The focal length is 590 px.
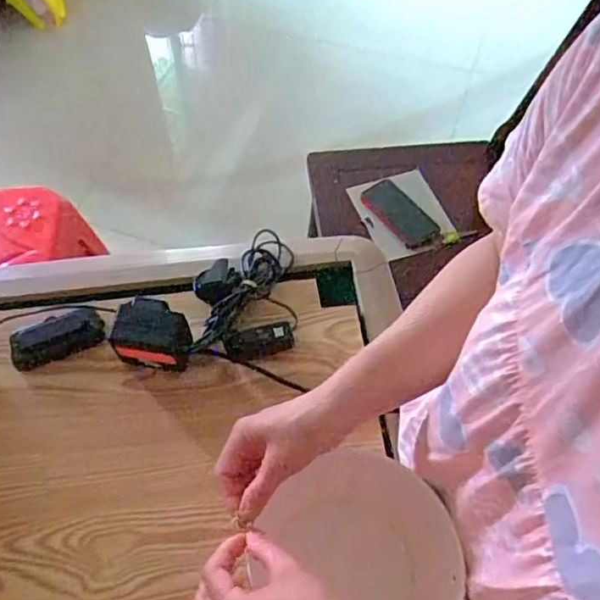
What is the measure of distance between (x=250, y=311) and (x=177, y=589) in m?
0.298

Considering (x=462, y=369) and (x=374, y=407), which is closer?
(x=462, y=369)

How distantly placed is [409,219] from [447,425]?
0.832 metres

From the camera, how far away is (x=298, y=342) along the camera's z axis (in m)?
0.685

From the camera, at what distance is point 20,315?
0.681 meters

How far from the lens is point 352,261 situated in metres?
0.759

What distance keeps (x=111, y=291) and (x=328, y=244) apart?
28.6cm

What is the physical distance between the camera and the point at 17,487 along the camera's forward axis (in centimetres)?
60.5

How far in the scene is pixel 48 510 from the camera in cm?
59.4

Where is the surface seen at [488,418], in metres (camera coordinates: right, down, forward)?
(0.112, 0.071, 0.367)

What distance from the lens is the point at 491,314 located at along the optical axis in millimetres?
376

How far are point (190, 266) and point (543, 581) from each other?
533 mm

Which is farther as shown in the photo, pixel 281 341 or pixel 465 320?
pixel 281 341

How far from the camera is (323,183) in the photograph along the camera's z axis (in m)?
1.273

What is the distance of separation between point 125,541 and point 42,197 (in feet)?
2.249

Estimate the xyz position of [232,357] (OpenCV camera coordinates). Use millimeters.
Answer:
(-77, 65, 663)

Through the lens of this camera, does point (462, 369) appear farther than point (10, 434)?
No

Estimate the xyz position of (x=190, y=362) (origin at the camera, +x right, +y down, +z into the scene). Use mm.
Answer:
(-127, 72, 670)

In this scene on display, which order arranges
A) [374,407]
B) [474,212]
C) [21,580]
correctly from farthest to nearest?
1. [474,212]
2. [21,580]
3. [374,407]

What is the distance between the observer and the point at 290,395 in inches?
25.99

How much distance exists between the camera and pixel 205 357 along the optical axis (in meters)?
0.673

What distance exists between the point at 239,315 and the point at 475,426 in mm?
351

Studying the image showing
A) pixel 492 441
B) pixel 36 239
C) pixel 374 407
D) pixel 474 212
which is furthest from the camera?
pixel 474 212
